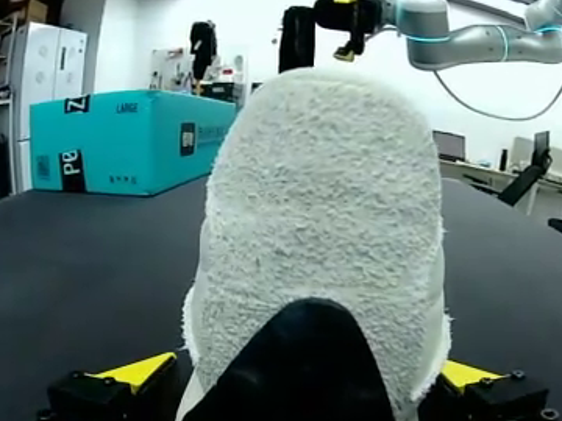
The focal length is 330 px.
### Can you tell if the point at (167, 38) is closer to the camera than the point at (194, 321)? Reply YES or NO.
NO

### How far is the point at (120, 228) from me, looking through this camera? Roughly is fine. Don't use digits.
Thirteen inches

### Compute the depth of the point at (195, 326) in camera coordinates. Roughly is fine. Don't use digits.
Three inches

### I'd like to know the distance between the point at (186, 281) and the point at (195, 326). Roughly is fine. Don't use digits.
Six inches

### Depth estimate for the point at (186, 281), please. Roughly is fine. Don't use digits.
Nine inches

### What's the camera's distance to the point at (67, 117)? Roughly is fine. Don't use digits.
Seventeen inches

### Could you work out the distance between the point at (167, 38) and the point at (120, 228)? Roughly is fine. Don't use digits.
One hundred fifty inches

